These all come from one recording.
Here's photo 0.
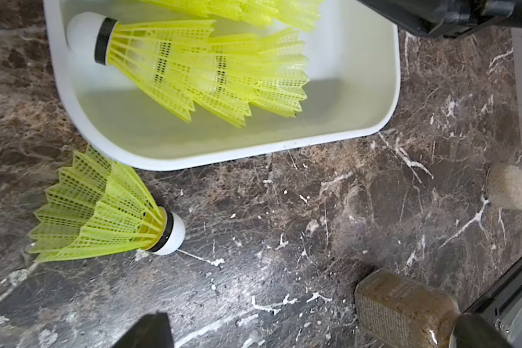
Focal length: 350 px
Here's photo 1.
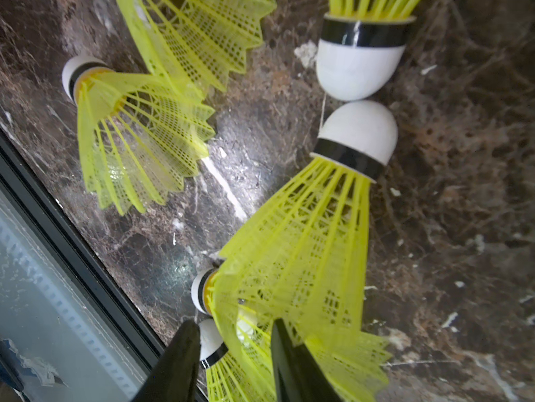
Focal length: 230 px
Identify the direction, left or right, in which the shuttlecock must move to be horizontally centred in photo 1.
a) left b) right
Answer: a)
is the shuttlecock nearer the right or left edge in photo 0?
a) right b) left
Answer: b)
